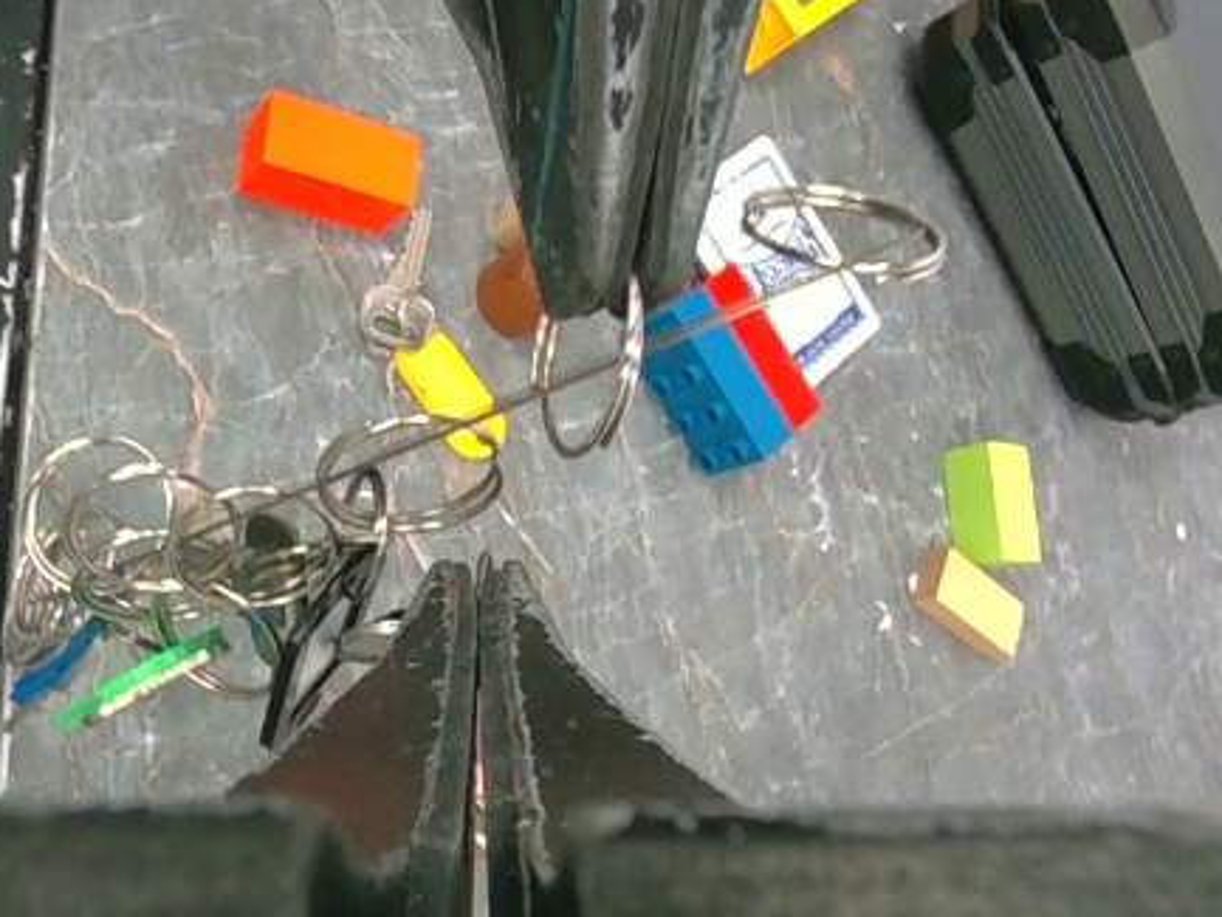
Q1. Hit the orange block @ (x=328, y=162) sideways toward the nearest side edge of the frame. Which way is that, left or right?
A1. left

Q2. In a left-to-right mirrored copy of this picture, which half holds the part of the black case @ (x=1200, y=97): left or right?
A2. left

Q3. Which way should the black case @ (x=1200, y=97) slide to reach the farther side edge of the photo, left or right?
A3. left

